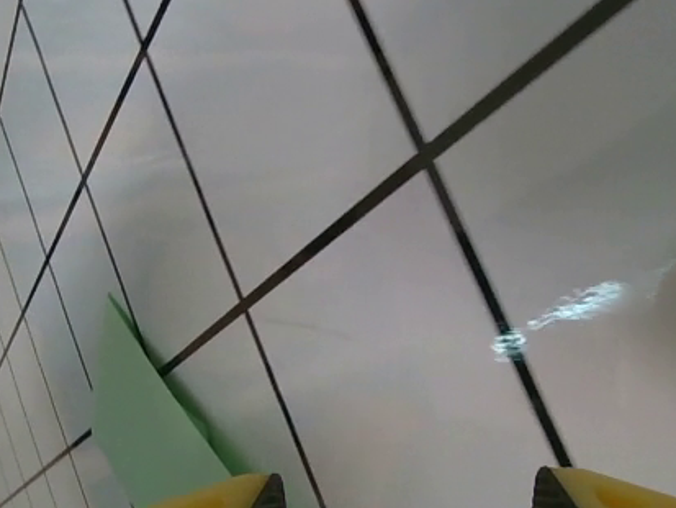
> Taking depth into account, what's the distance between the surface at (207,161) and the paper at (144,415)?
Roughly 15.0 cm in a straight line.
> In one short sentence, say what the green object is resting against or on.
The green object is on a shiny surface of pale tiles.
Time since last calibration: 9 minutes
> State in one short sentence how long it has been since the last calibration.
It has been 9 minutes since the last calibration.
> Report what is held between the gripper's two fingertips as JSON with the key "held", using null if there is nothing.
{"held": null}
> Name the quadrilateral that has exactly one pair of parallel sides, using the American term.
A trapezoid
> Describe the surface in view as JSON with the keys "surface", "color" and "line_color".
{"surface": "glossy tiles", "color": "light grey", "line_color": "black"}
